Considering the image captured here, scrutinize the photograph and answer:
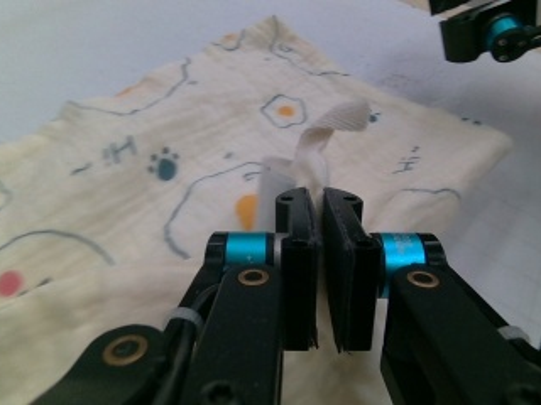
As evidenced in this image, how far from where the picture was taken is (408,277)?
71 mm

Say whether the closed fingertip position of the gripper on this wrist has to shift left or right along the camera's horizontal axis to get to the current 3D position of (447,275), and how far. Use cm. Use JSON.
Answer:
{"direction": "right", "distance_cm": 2.2}

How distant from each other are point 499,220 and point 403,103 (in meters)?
0.093

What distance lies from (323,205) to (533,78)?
265 mm

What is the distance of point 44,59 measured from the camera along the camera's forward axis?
22.7 cm

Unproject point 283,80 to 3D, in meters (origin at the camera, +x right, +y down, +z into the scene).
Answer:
(0.008, -0.079, 0.236)

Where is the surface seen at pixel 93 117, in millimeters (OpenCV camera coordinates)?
(-92, -44, 191)

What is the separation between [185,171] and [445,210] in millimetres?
124

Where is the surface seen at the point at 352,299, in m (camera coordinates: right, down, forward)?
(0.018, 0.021, 0.079)

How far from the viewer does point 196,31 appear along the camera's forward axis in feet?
0.874

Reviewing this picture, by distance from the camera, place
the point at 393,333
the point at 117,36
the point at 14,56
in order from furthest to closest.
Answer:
the point at 117,36 > the point at 14,56 > the point at 393,333

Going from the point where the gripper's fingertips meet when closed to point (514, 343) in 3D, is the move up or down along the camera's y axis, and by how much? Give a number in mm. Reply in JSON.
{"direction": "down", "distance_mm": 17}

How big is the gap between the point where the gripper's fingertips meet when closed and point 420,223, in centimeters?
7.1

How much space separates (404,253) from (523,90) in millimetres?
250

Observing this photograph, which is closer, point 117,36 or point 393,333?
point 393,333

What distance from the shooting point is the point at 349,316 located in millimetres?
80

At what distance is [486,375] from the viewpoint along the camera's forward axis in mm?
48

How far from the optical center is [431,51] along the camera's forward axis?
11.04 inches

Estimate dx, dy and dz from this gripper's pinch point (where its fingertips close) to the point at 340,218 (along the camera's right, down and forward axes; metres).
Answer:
(0.004, -0.002, -0.023)

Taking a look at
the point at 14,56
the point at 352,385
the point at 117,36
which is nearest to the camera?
the point at 352,385

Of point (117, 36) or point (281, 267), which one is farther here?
point (117, 36)

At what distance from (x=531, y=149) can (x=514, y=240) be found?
7.9cm

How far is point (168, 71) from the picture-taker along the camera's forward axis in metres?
0.230

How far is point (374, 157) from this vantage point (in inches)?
7.70

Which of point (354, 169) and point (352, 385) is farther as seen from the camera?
point (354, 169)

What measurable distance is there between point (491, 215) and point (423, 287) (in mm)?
137

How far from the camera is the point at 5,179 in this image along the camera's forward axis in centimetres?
16.6
